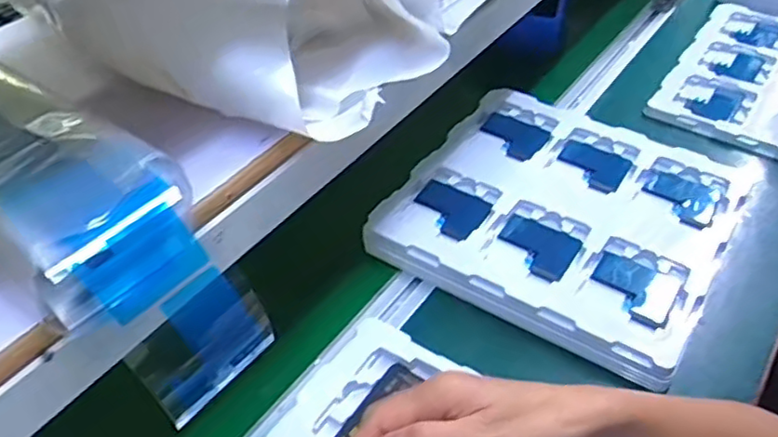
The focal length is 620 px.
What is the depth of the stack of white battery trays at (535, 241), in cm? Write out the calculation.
Edges: (410, 174), (705, 315)
Physical size ≈ 34.5 cm
Size in pixels = √((705 − 410)² + (315 − 174)²) = 327 px
Distance from the camera = focal length × physical size ÷ size in pixels = 620 × 34.5 ÷ 327 = 65.4 cm
